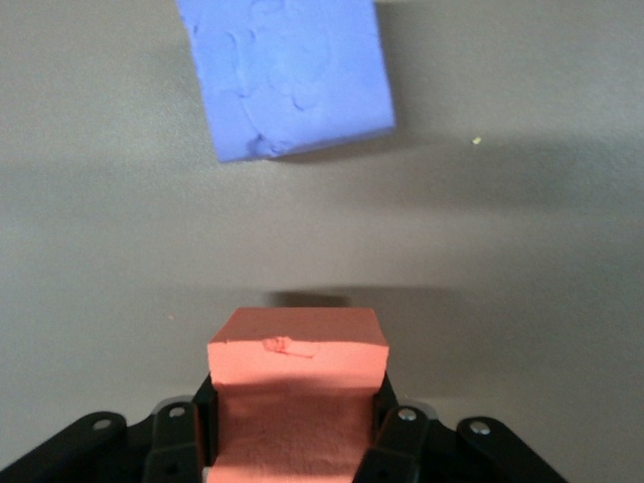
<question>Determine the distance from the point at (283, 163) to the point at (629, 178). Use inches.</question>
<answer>6.3 inches</answer>
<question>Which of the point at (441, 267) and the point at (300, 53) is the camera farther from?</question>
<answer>the point at (441, 267)</answer>
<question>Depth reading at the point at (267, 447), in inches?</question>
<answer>5.1 inches</answer>
